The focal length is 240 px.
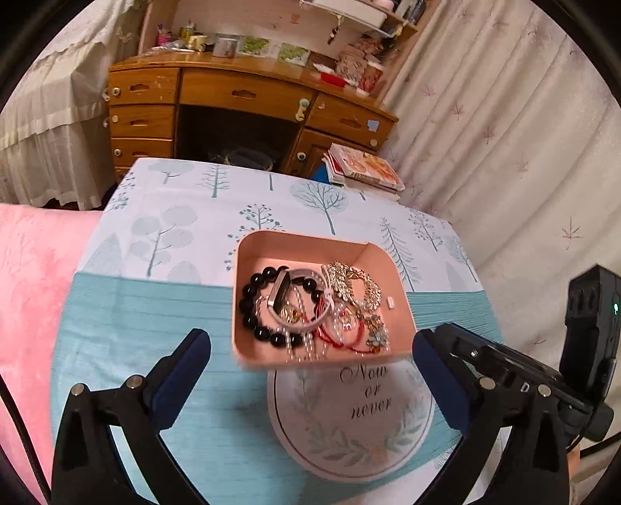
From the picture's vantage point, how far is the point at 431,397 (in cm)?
23.2

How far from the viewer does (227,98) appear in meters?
0.67

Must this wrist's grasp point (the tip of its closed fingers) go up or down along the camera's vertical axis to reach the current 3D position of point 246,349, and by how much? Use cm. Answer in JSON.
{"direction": "down", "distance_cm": 4.1}

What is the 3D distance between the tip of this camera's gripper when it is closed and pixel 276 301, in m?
0.09

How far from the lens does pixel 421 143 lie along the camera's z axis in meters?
0.73

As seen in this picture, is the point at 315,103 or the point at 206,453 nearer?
the point at 206,453

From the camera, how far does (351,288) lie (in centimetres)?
27.5

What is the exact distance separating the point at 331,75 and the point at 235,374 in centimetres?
108.7

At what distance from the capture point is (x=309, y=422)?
18.1cm

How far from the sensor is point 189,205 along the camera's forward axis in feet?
0.89

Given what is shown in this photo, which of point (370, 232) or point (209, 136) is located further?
point (209, 136)

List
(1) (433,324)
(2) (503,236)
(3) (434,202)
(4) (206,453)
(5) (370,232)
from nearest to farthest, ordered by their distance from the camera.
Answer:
(4) (206,453) < (1) (433,324) < (5) (370,232) < (2) (503,236) < (3) (434,202)

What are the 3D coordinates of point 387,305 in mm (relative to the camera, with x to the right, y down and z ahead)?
(92, 49, 266)

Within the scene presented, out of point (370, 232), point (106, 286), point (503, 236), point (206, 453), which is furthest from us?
point (503, 236)

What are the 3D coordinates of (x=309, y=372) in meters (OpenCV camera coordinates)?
(0.000, 0.102, 0.210)

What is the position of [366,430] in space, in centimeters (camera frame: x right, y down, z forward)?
(5.7, 16.5, 19.0)

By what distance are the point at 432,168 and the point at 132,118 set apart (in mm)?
1155

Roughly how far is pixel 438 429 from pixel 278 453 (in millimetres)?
196

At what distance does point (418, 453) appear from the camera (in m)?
0.18

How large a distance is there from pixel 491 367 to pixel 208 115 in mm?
1202

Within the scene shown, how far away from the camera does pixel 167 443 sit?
0.13 meters

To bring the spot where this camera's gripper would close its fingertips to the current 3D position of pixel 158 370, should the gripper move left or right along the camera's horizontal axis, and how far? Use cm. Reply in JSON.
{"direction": "left", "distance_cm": 5.8}

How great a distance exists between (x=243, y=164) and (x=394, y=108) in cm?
74.9

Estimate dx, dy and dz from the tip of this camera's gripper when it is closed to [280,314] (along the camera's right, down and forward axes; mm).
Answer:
(-27, 11, 86)

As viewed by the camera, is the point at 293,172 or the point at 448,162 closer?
the point at 448,162

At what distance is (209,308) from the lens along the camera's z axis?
0.695 feet

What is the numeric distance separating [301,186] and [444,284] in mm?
291
